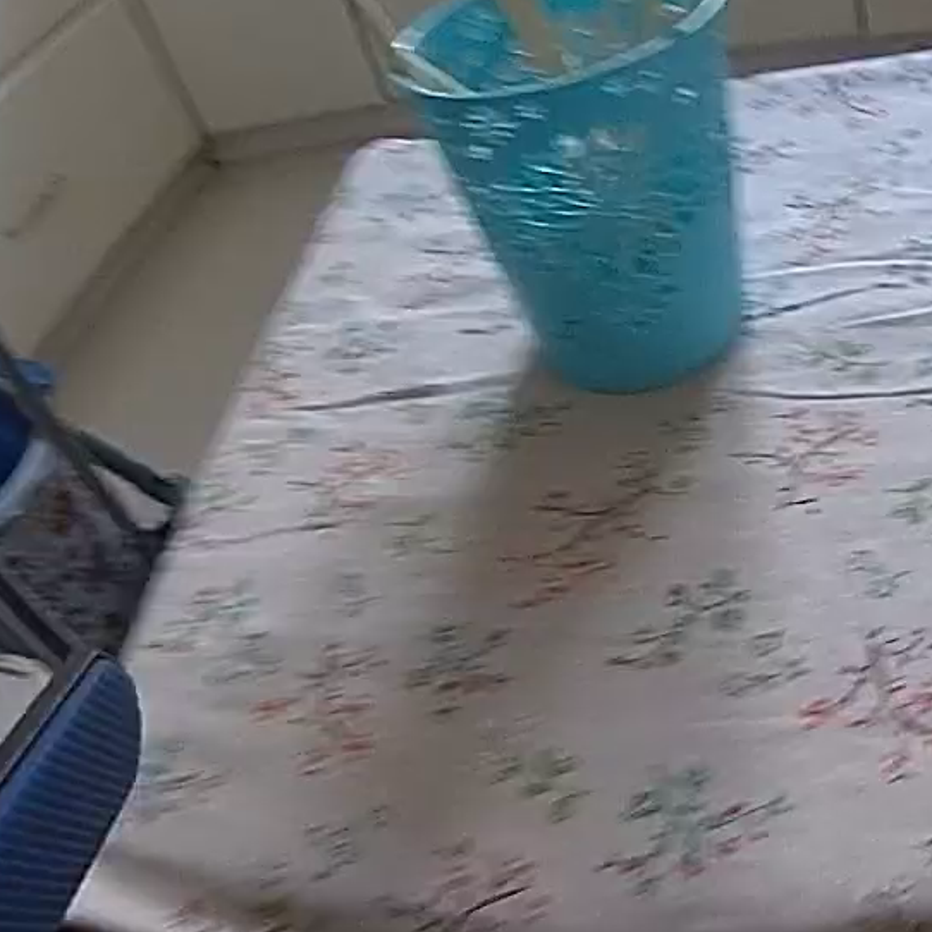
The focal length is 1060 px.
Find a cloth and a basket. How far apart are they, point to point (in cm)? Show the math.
Cloth: pixel (539, 700), depth ~ 35.8 cm
Basket: pixel (595, 179), depth ~ 38.7 cm
Difference in the image plane ~ 18.7 cm
Depth difference = 38.7 - 35.8 = 2.9 cm
Straight-line distance = sqrt(difference in the image plane**2 + depth difference**2) = sqrt(18.7**2 + 2.9**2) = 18.9 cm
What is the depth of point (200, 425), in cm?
129.0
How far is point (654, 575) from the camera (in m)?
0.388
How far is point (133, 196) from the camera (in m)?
1.611
